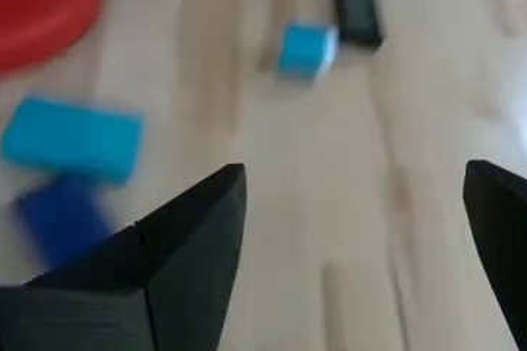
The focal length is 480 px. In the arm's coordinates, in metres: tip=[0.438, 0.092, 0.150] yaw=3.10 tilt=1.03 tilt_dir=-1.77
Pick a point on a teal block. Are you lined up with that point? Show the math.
Teal block: pixel (70, 136)
Going straight down, the gripper lands at: (261, 337)
Gap right in the picture ≈ -0.109 m
Gap up in the picture ≈ 0.084 m
Picture right, in the arm's axes = (cos(yaw), sin(yaw)) = (cos(3.10), sin(3.10)) = (-0.999, 0.042)
Picture up, in the arm's axes = (-sin(yaw), cos(yaw)) = (-0.042, -0.999)
Move = gap right · picture right + gap up · picture up = -0.109 · (-0.999, 0.042) + 0.084 · (-0.042, -0.999) = (0.105, -0.088) m
New position = tip + move = (0.438, 0.092) + (0.105, -0.088) = (0.543, 0.004) m
Distance to move = √(0.105² + (-0.088)²) = 0.137 m
Lined up (within 0.02 m)? 0.137 ≥ 0.02, so no
